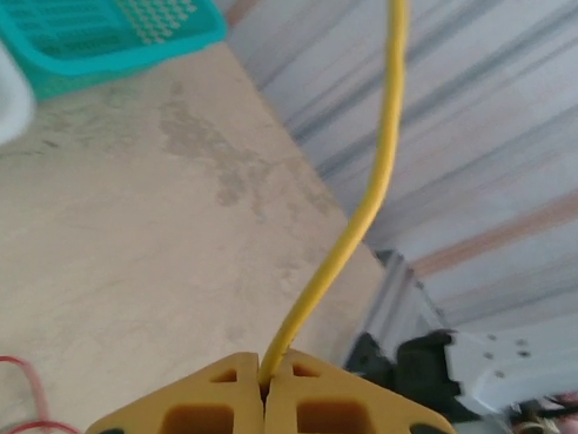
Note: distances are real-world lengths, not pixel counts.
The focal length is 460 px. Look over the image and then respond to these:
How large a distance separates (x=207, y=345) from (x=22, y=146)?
246 mm

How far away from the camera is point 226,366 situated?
83 mm

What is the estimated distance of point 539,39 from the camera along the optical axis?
588 millimetres

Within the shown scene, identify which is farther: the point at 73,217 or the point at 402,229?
the point at 402,229

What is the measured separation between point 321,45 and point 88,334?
0.54 metres

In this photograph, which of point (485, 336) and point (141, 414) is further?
point (485, 336)

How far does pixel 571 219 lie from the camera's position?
666 mm

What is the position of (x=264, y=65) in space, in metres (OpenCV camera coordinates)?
(-0.040, -0.252, 0.753)

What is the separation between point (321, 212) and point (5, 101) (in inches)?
18.38

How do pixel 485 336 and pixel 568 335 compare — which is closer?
pixel 568 335

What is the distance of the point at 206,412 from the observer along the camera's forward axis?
72 mm

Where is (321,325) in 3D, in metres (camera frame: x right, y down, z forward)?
(0.039, 0.132, 0.570)

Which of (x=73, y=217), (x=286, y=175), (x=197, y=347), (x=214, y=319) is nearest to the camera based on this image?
(x=73, y=217)

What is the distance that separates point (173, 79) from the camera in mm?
564

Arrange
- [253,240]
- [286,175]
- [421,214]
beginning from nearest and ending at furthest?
[253,240] < [286,175] < [421,214]

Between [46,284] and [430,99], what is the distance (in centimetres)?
55.7

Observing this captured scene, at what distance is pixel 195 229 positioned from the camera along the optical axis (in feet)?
1.60

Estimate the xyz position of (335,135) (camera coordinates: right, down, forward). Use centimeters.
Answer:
(7.5, -13.3, 75.4)

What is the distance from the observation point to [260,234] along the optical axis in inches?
22.05

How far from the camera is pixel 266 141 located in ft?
2.15

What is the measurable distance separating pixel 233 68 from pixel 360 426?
0.66 meters

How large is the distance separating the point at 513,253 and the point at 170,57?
0.58 m

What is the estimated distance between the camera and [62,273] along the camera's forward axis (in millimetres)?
363
